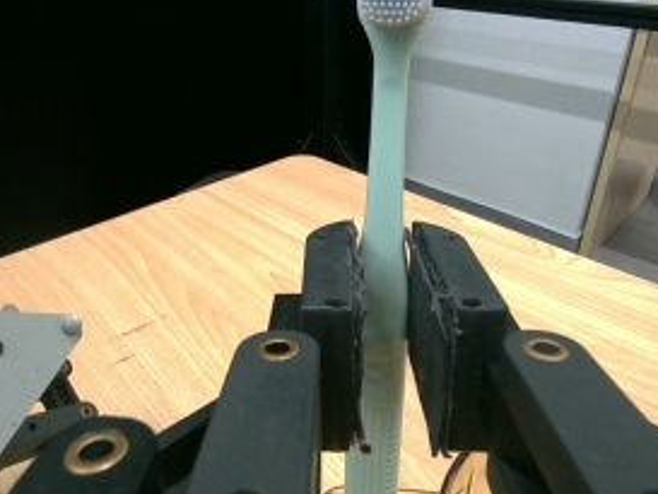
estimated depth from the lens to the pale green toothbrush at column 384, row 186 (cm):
10
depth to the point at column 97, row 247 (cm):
41
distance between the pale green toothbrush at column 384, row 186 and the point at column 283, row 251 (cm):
31
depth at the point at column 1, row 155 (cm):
119
